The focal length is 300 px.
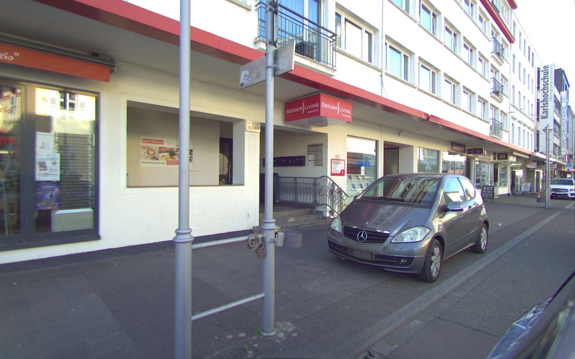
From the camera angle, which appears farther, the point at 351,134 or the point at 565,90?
the point at 565,90

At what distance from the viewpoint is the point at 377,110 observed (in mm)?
9070

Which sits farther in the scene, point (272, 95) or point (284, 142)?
point (284, 142)

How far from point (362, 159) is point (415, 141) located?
13.6 ft

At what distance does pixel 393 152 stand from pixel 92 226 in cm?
1552

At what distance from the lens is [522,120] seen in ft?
92.4

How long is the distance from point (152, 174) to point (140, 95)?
8.55ft

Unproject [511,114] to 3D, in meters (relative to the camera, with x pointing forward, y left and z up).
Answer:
(25.26, -19.33, 5.03)

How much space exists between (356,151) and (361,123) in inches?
219

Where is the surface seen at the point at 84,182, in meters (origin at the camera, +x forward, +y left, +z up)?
(5.01, 3.36, -0.10)

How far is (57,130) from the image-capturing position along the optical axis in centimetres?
476

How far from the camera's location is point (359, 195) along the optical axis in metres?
5.70

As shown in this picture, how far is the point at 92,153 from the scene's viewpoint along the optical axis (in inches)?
201

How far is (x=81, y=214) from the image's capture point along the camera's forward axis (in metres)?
4.95

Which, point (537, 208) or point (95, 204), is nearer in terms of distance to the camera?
point (95, 204)

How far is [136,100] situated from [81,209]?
2.03 metres

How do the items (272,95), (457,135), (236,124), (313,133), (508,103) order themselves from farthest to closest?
(508,103)
(457,135)
(313,133)
(236,124)
(272,95)

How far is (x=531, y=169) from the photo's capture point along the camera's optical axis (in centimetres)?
3057

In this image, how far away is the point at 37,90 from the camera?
14.6 feet

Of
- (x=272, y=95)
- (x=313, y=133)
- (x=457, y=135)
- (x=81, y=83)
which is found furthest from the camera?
(x=457, y=135)

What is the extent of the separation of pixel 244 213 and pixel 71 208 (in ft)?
10.9

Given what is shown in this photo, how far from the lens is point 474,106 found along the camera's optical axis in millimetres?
19169

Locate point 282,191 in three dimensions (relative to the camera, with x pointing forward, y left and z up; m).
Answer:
(10.42, 0.03, -0.51)
